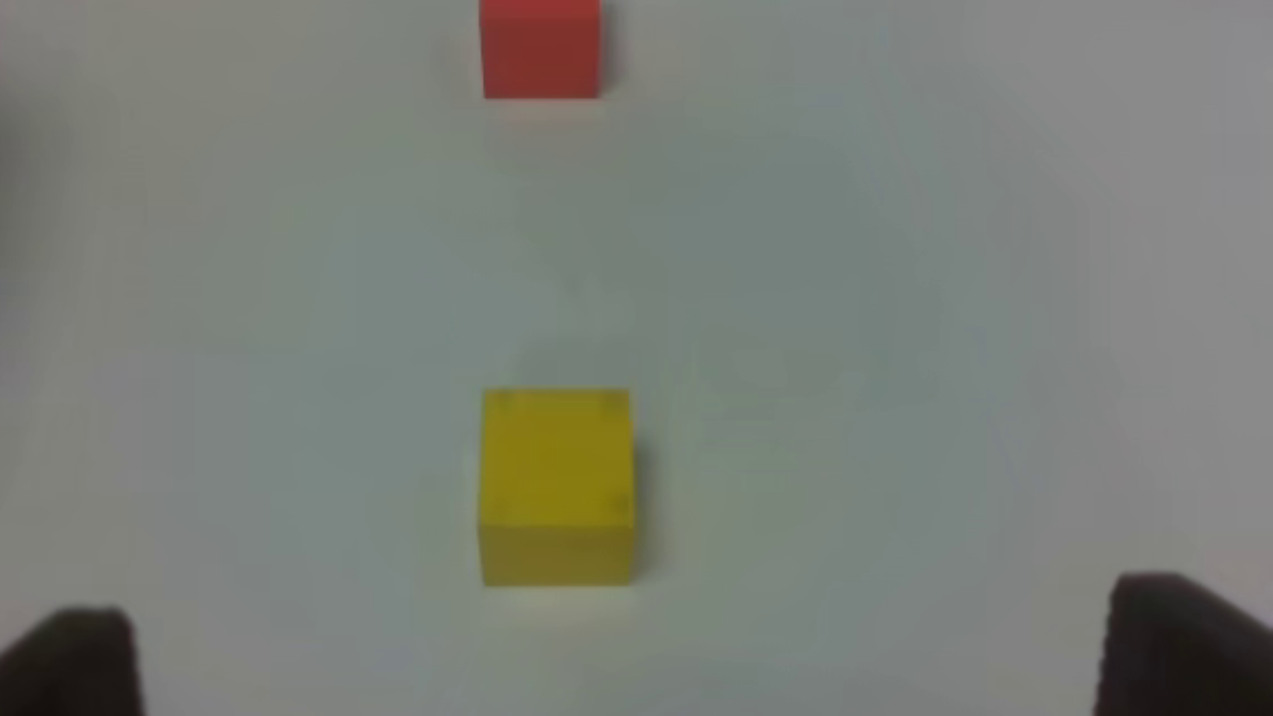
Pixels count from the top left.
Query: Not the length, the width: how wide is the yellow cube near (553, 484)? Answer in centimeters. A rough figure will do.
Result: 4 cm.
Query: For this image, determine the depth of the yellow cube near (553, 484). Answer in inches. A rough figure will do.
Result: 14 in.
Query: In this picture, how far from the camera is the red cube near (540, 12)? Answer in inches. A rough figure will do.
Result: 17 in.
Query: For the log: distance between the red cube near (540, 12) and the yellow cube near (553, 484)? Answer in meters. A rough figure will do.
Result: 0.17 m.
